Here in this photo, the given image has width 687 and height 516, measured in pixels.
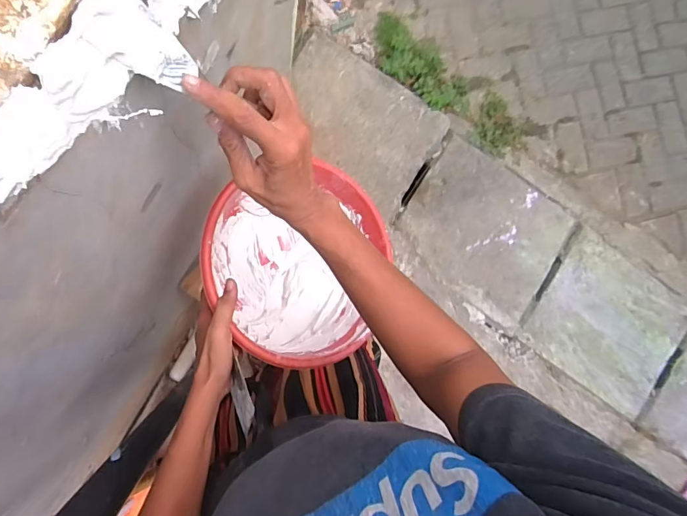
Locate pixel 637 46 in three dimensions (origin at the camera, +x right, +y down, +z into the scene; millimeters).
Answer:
(1026, -747, 1640)

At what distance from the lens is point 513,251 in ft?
5.016

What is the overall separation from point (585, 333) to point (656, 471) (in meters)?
0.538

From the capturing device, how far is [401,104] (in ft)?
4.769

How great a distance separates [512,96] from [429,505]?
5.378 feet

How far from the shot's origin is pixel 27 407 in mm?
384

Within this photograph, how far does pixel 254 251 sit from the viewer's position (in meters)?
0.585

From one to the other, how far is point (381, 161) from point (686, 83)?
1.216 metres

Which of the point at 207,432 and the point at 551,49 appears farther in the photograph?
the point at 551,49

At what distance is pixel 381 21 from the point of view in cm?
153.4

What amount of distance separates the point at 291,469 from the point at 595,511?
204 millimetres

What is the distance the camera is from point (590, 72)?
1.642 meters

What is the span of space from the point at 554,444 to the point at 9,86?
36.6 centimetres

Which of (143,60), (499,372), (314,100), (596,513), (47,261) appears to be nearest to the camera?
(596,513)

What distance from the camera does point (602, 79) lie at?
64.42 inches

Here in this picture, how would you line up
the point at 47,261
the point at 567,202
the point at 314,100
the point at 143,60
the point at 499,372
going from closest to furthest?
1. the point at 143,60
2. the point at 47,261
3. the point at 499,372
4. the point at 314,100
5. the point at 567,202

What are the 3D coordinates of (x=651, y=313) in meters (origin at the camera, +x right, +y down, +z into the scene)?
(1.073, 0.196, 1.640)

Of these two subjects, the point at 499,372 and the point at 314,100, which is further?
the point at 314,100

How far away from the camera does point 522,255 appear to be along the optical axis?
1.535 metres

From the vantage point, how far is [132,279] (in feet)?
1.624

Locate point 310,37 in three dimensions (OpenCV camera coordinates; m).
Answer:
(-0.112, -0.716, 1.411)

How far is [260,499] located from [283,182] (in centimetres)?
23.7

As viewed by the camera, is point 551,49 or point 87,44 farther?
point 551,49
